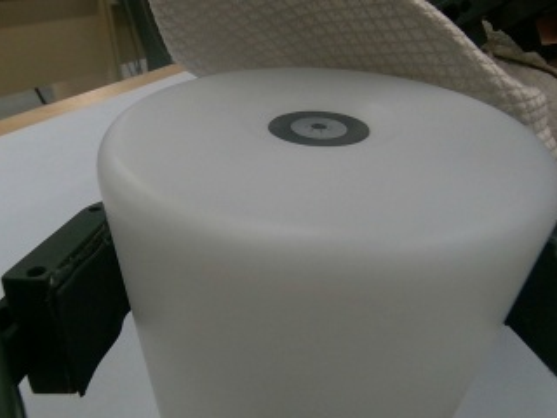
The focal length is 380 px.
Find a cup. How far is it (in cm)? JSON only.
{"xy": [331, 253], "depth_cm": 4.3}
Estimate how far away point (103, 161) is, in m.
0.057
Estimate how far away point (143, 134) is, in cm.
6.1
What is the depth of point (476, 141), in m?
0.061
